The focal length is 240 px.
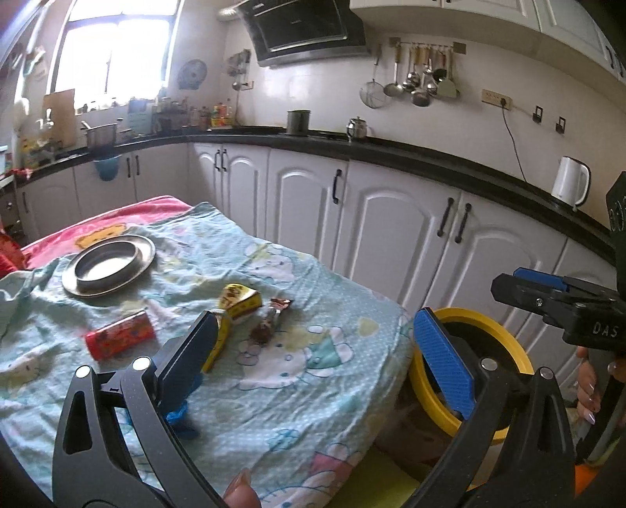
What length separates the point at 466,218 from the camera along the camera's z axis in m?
0.61

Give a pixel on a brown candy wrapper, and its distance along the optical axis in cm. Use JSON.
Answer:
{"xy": [272, 319], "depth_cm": 27.6}

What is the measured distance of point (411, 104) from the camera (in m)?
1.04

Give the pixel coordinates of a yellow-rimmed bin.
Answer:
[516, 352]

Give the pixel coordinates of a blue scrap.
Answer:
[178, 416]

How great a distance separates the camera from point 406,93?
1025 millimetres

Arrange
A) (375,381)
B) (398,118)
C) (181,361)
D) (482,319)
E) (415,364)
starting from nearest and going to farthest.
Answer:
(181,361) < (375,381) < (415,364) < (482,319) < (398,118)

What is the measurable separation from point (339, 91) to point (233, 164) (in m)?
0.78

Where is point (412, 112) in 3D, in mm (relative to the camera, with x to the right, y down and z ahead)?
(532, -723, 1052)

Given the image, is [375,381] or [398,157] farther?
[398,157]

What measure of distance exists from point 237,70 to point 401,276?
209.8 centimetres

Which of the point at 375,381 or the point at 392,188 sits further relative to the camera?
the point at 392,188

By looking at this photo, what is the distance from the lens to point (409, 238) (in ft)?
2.48

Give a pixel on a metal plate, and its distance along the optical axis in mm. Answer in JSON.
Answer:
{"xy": [107, 266], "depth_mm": 314}

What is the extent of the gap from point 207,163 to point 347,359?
1.44m

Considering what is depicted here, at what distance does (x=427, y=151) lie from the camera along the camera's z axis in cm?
107.6

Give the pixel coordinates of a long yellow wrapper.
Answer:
[220,344]

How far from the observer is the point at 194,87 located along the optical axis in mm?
1617

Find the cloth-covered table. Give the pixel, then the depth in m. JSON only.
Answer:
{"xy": [297, 391], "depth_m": 0.205}

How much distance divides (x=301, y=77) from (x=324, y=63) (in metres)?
0.20

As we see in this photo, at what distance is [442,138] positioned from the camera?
1.02 m

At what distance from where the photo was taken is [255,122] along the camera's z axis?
67.70 inches

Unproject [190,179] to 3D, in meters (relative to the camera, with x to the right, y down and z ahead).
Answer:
(-0.865, -0.493, 1.499)
